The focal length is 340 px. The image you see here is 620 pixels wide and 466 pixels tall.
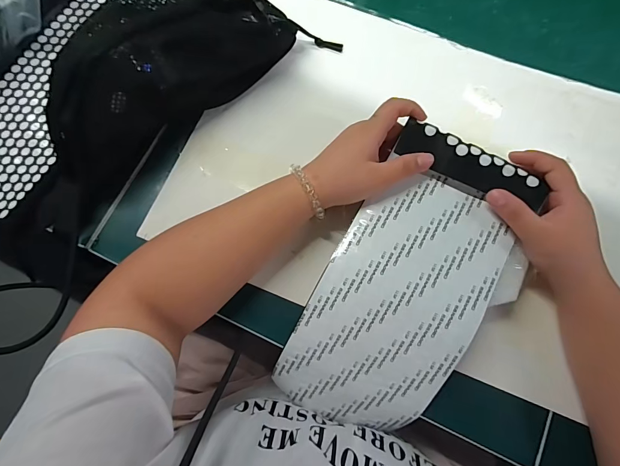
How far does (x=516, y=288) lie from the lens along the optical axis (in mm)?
296

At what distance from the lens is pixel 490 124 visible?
1.222 feet

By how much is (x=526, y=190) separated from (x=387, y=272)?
0.459ft

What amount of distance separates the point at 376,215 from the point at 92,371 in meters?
0.244

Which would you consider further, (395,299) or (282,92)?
(282,92)

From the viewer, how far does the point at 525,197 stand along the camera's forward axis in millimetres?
291

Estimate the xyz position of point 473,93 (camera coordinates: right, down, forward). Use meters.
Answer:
(0.186, -0.158, 0.384)

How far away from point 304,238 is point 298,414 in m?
0.164

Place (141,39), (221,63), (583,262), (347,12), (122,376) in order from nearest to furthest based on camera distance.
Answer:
(122,376) < (583,262) < (141,39) < (221,63) < (347,12)

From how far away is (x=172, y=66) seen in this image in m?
0.345

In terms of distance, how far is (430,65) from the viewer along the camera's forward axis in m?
0.390

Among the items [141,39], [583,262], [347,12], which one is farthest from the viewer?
[347,12]

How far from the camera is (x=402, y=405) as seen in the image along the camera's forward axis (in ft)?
1.008

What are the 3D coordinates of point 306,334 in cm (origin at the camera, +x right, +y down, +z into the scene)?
(-0.3, 9.3, 31.0)

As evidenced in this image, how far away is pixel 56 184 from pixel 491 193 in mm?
421

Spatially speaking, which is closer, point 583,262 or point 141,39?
point 583,262

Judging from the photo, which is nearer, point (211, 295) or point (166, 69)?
point (211, 295)

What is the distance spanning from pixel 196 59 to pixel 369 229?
0.828ft

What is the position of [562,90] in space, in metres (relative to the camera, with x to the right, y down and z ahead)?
(0.285, -0.161, 0.381)

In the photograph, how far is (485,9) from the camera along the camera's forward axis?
41.4 cm

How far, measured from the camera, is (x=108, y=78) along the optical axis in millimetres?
309

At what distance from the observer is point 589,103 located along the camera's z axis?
37.4 cm

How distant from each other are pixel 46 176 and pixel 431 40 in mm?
452
